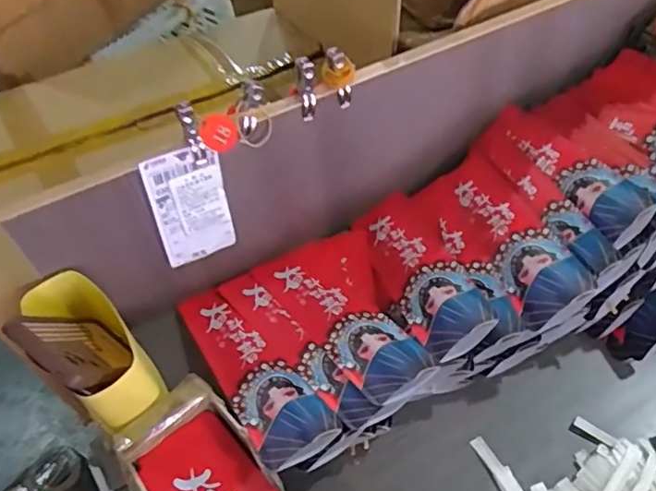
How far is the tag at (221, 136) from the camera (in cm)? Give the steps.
Opposite edges: (198, 133), (238, 133)
Real span ≈ 3.9 cm
Span in the image = 238 - 198 = 40 px
Focal length ≈ 570 px
Distance = focal length · real span / span in the image = 570 · 3.9 / 40 = 55.6 cm
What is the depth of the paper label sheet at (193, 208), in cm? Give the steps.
Opposite edges: (173, 151), (208, 256)
Real span ≈ 11.4 cm
Span in the image = √((208 - 173)² + (256 - 151)²) = 111 px
Distance = focal length · real span / span in the image = 570 · 11.4 / 111 = 58.5 cm
